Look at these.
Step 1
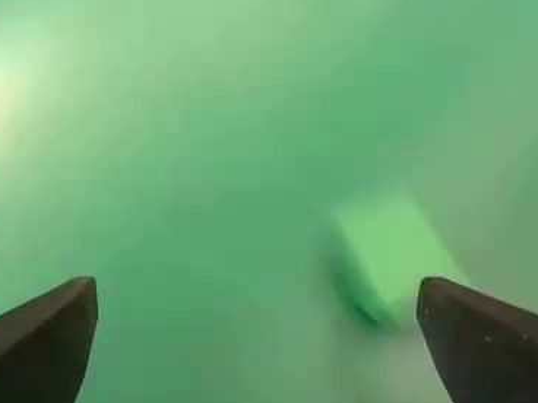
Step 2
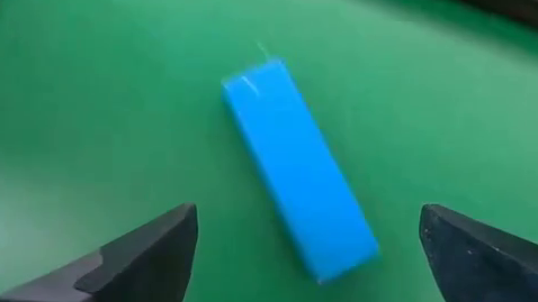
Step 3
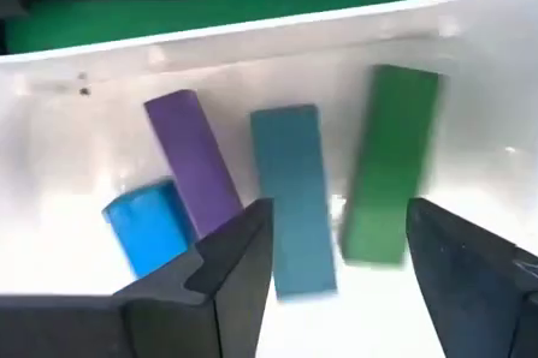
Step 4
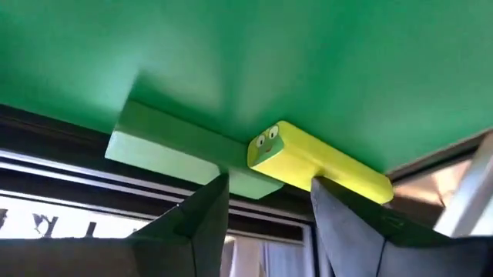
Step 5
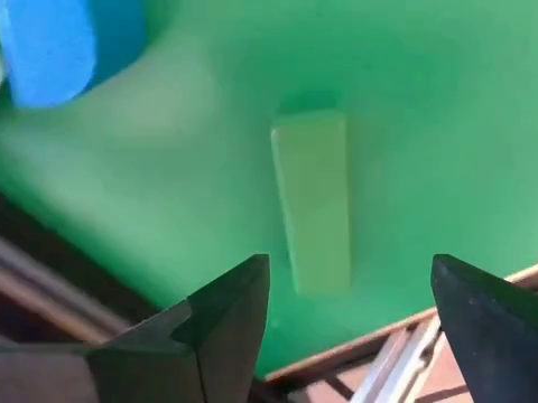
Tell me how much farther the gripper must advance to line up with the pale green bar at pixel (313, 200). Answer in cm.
3.6cm.

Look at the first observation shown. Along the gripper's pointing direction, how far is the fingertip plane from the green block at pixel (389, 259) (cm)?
3.7cm.

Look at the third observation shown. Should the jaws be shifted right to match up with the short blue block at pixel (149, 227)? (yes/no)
No.

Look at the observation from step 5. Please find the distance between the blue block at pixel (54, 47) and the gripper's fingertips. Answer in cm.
9.5cm.

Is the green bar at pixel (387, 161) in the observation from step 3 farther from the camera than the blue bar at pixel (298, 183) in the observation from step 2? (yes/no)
Yes.

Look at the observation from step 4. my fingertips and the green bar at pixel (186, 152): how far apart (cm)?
3.9cm.

